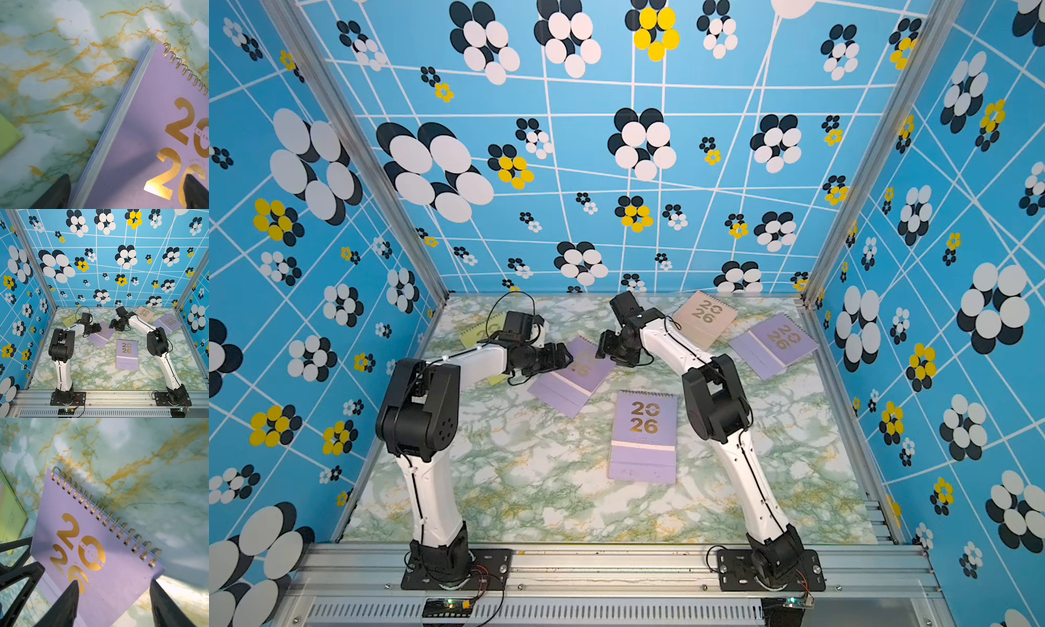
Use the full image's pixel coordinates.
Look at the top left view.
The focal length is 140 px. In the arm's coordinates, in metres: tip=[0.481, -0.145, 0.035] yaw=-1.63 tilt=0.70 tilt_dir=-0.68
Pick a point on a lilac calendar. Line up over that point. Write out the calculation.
Lilac calendar: pixel (144, 158)
Going straight down, the gripper lands at: (119, 177)
Offset right in the picture ≈ 0.020 m
Offset up in the picture ≈ 0.010 m
Picture right, in the arm's axes = (cos(yaw), sin(yaw)) = (cos(-1.63), sin(-1.63)) = (-0.059, -0.998)
Picture up, in the arm's axes = (-sin(yaw), cos(yaw)) = (0.998, -0.059)
Move = offset right × picture right + offset up × picture up = 0.020 × (-0.059, -0.998) + 0.010 × (0.998, -0.059) = (0.009, -0.021) m
Goal = tip + move = (0.481, -0.145) + (0.009, -0.021) = (0.490, -0.166) m
Length of the move = √(0.009² + (-0.021)²) = 0.023 m
Lined up already (within 0.02 m)? 0.023 ≥ 0.02, so no
